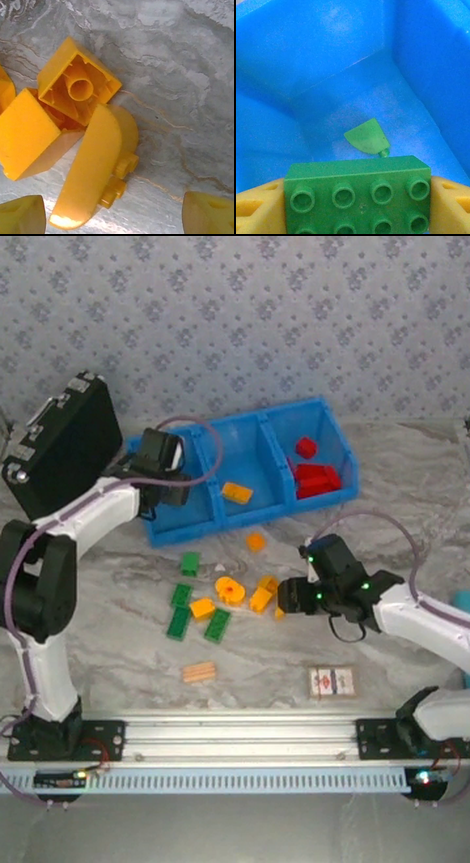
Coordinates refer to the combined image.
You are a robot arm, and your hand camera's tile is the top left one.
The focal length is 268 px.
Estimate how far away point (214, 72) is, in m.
0.14
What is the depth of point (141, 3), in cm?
15.0
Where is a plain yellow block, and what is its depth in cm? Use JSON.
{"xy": [31, 140], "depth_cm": 13.4}
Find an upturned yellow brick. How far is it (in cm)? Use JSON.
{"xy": [77, 81], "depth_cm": 14.3}
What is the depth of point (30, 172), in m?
0.14
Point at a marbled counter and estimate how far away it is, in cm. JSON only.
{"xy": [219, 44], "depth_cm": 13.5}
